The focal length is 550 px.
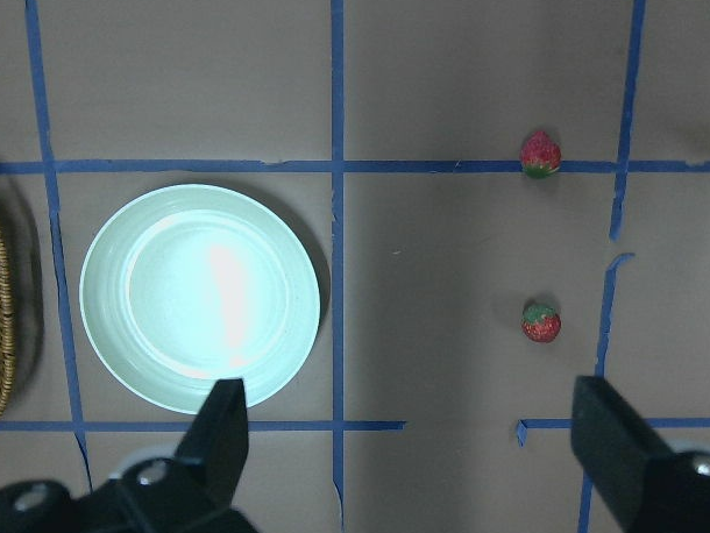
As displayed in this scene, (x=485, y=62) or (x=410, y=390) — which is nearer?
(x=485, y=62)

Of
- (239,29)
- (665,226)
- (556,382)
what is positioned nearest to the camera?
(239,29)

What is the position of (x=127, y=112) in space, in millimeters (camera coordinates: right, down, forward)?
(-185, -126, 446)

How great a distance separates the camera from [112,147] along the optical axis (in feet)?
1.484

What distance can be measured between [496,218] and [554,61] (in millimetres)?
134

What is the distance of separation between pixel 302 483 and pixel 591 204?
1.209ft

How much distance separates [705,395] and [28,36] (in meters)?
0.663

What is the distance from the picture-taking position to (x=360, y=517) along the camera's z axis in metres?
0.531

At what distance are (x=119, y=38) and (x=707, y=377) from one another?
0.590m

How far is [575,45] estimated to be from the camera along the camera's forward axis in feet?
1.414

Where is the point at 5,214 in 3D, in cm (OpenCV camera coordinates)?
(-29.5, -4.4, 46.6)

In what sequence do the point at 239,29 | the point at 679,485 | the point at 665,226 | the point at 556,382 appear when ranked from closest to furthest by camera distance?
1. the point at 679,485
2. the point at 239,29
3. the point at 665,226
4. the point at 556,382

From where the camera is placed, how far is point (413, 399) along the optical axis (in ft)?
1.648

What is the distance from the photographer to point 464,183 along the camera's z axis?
457 millimetres

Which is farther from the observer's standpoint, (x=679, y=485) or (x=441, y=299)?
(x=441, y=299)

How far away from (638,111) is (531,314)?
19.1 centimetres

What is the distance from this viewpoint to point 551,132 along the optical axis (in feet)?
1.465

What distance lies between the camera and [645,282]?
475 millimetres

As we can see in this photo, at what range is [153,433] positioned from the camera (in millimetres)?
512

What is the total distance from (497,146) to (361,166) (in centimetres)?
11.5

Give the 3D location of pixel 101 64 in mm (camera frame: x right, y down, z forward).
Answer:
(-202, -162, 438)

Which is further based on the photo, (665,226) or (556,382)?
(556,382)

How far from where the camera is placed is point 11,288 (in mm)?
481
